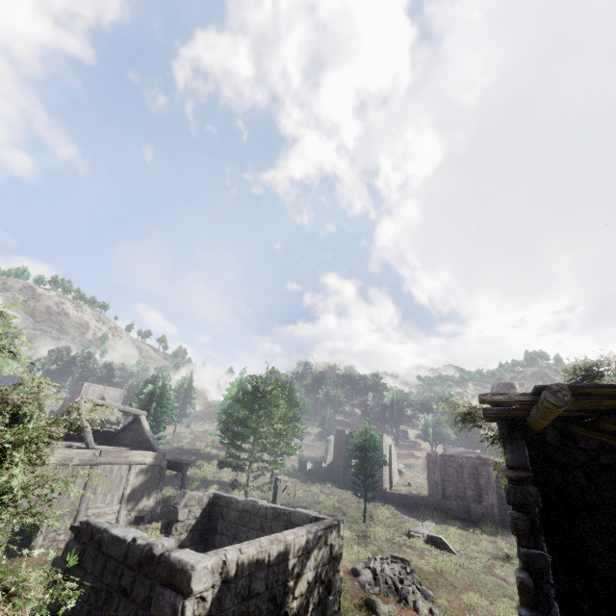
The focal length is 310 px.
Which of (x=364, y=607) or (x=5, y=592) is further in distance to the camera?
(x=364, y=607)

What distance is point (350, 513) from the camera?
2723 cm

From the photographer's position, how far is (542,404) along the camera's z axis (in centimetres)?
419

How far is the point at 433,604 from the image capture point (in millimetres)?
15617

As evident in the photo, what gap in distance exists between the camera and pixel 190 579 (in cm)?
520

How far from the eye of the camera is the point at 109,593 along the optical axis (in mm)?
5992

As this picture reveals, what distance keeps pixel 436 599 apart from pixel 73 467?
21.2m

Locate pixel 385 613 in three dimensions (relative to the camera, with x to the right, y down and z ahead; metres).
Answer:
(3.28, 12.92, 13.02)

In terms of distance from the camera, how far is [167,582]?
538cm

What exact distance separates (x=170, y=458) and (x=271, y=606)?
1880 cm

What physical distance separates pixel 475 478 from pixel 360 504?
1240 cm

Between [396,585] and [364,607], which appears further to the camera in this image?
[396,585]

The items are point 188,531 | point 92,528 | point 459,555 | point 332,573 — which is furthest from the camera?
point 459,555

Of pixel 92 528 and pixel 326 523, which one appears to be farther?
pixel 326 523

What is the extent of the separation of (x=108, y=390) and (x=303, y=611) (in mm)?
49543

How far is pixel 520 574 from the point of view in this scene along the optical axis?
4.99 meters

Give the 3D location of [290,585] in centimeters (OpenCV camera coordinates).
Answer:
(-42, 654, 726)

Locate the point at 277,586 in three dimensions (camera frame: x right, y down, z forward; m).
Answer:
(-0.68, 6.25, 6.91)

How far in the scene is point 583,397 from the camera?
4.22 m

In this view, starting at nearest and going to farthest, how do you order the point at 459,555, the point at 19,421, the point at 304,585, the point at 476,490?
the point at 304,585 → the point at 19,421 → the point at 459,555 → the point at 476,490

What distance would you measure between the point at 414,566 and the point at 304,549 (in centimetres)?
1651

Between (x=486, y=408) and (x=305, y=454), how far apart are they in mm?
51888

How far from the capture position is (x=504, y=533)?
89.7 feet
